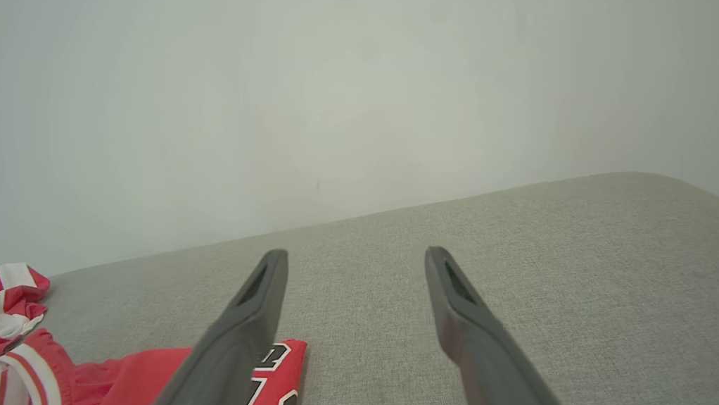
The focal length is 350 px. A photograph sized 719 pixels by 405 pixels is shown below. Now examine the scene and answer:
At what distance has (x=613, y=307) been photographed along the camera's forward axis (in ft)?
0.75

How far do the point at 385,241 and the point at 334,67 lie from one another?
346 mm

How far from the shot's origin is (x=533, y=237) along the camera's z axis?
0.33m

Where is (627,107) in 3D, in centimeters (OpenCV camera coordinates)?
(45.1, -16.0, 57.7)

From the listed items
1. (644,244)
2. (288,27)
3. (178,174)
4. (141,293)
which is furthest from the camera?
(178,174)

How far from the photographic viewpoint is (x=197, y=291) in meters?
0.38

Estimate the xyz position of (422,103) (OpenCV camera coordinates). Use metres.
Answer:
(0.107, -0.166, 0.605)

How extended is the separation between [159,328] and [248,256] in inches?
5.38

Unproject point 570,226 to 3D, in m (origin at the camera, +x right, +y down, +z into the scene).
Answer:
(0.212, 0.023, 0.336)

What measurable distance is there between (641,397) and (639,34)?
1.946ft

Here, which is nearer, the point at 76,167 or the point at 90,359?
the point at 90,359

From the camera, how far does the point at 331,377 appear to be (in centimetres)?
22.8

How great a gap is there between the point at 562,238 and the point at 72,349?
1.634ft

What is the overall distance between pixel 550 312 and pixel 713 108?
60.6 cm

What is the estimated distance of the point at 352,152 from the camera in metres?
0.64

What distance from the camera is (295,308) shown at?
306 mm

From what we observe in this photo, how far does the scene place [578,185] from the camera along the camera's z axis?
0.43 m

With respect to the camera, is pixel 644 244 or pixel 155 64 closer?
pixel 644 244

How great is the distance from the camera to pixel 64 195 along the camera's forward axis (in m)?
0.72

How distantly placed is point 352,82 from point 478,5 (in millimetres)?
222

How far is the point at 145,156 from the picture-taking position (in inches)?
26.63

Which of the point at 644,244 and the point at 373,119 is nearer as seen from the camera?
the point at 644,244

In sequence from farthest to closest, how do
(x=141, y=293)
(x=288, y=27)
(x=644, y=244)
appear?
(x=288, y=27)
(x=141, y=293)
(x=644, y=244)
